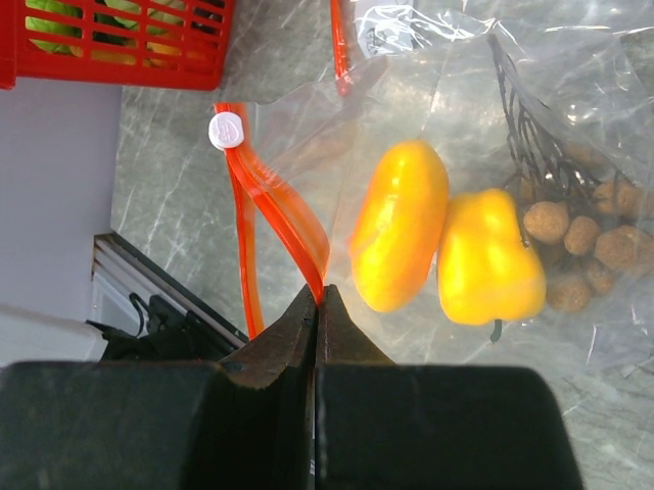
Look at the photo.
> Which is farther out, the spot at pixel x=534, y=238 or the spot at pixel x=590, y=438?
the spot at pixel x=590, y=438
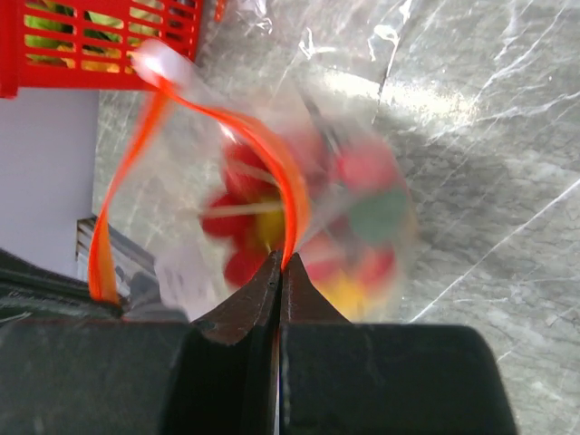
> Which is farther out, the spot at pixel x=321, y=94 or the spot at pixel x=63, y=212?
the spot at pixel x=63, y=212
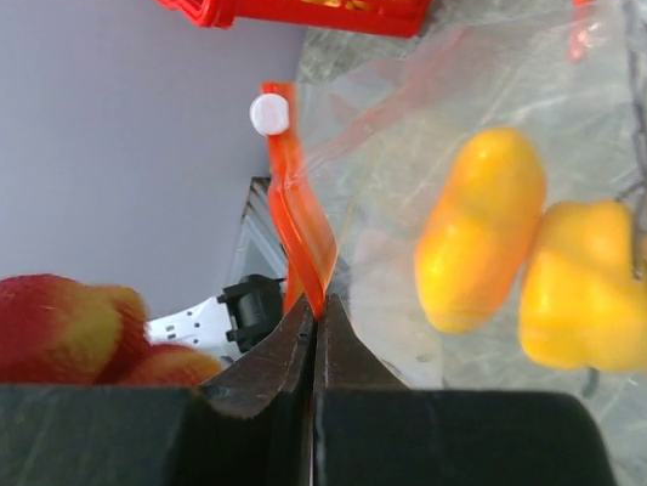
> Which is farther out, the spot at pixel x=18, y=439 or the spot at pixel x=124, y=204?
the spot at pixel x=124, y=204
